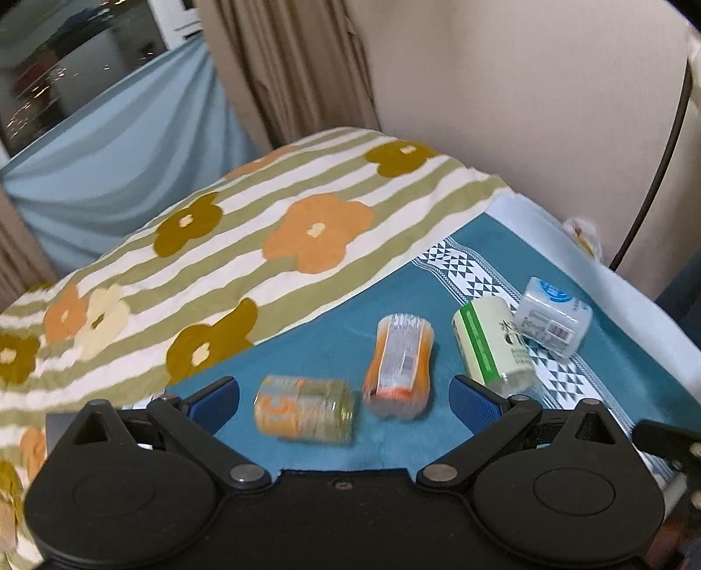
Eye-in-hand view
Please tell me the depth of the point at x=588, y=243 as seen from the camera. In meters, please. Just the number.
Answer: 0.669
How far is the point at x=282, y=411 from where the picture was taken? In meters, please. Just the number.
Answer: 0.266
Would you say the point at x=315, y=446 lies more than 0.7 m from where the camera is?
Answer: no
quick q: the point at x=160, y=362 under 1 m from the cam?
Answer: yes
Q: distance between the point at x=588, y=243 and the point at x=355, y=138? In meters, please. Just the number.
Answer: 0.853
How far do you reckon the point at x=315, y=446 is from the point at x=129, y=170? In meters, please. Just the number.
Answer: 1.380
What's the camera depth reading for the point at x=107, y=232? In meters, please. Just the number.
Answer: 1.181
